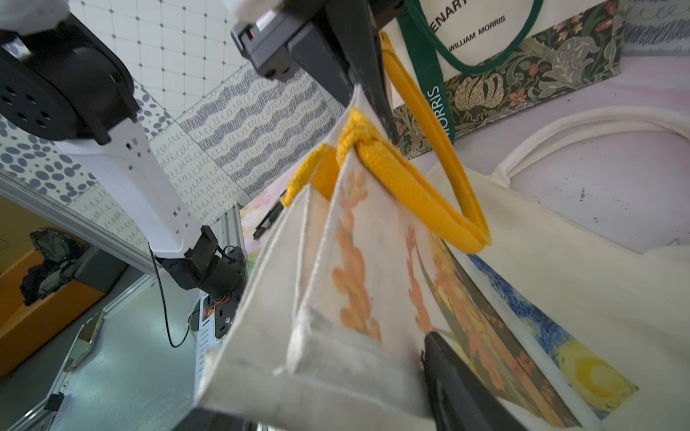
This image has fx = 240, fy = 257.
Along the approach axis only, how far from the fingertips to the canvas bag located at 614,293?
about 10.3 centimeters
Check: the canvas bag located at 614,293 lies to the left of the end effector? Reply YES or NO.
NO
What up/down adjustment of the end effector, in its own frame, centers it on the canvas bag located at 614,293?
down by 7.2 centimeters
